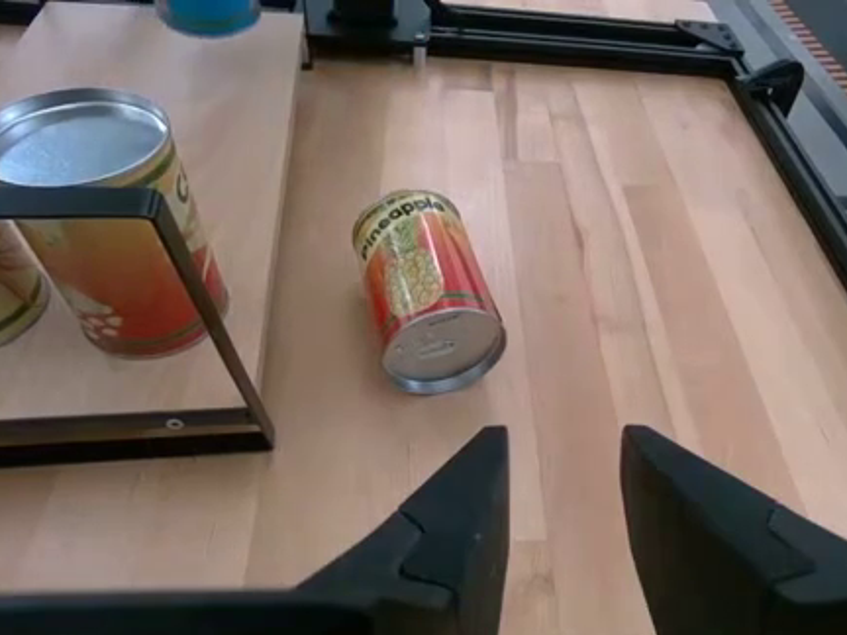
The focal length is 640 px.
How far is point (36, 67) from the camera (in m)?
0.438
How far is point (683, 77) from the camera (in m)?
0.636
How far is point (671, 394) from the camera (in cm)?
37.7
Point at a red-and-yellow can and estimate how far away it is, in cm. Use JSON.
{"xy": [428, 294], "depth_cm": 31.7}
